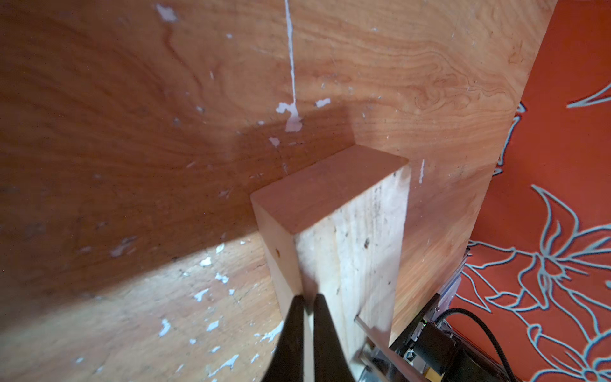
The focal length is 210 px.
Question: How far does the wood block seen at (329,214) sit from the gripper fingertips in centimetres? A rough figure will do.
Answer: 4

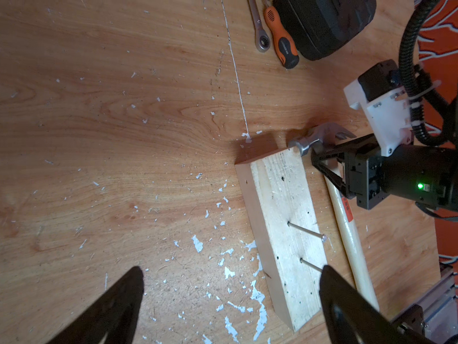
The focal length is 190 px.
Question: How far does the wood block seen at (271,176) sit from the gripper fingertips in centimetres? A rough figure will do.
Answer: 15

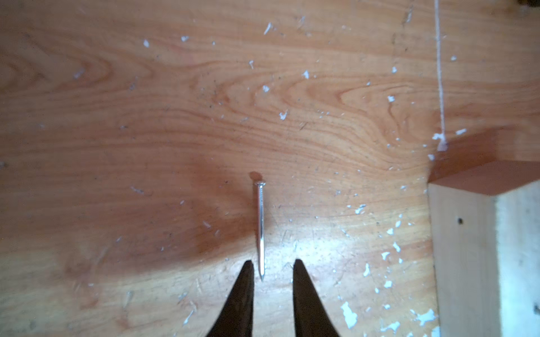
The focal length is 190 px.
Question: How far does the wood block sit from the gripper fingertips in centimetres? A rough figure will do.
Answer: 13

